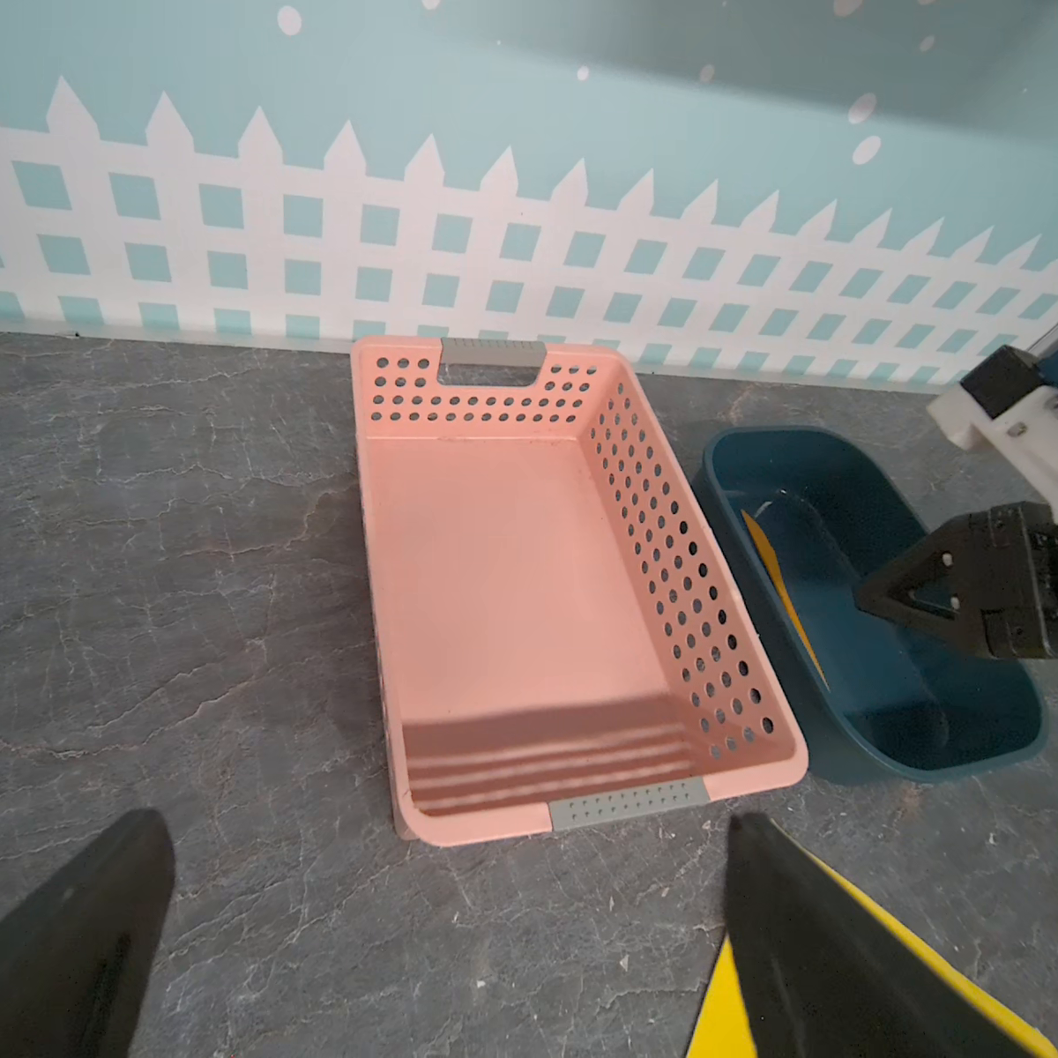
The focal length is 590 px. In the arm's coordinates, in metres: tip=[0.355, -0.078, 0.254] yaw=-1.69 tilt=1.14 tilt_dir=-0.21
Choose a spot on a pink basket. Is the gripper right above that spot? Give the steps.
Pink basket: at (582, 696)
Spot straight below the gripper: (343, 955)
Offset right in the image ≈ 0.140 m
Offset up in the image ≈ 0.127 m
Image right, in the arm's axes = (cos(yaw), sin(yaw)) = (cos(-1.69), sin(-1.69)) = (-0.119, -0.993)
Image up, in the arm's axes = (-sin(yaw), cos(yaw)) = (0.993, -0.119)
Move = offset right × image right + offset up × image up = 0.140 × (-0.119, -0.993) + 0.127 × (0.993, -0.119) = (0.109, -0.154) m
Goal = tip + move = (0.355, -0.078) + (0.109, -0.154) = (0.464, -0.232) m
Distance to move = √(0.109² + (-0.154)²) = 0.189 m
Lined up (within 0.02 m)? 0.189 ≥ 0.02, so no
